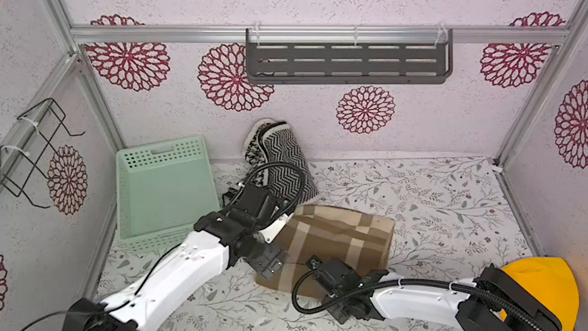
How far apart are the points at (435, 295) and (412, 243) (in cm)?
50.9
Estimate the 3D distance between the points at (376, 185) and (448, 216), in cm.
21.9
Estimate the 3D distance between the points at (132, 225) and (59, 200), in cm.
20.2
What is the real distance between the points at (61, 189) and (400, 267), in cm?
85.0
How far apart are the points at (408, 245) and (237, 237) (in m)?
0.592
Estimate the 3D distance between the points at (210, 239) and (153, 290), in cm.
11.7
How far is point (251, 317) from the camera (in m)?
0.924
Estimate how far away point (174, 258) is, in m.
0.536
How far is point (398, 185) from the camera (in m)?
1.188
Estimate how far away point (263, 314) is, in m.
0.926
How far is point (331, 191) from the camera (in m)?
1.171
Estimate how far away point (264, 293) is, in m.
0.958
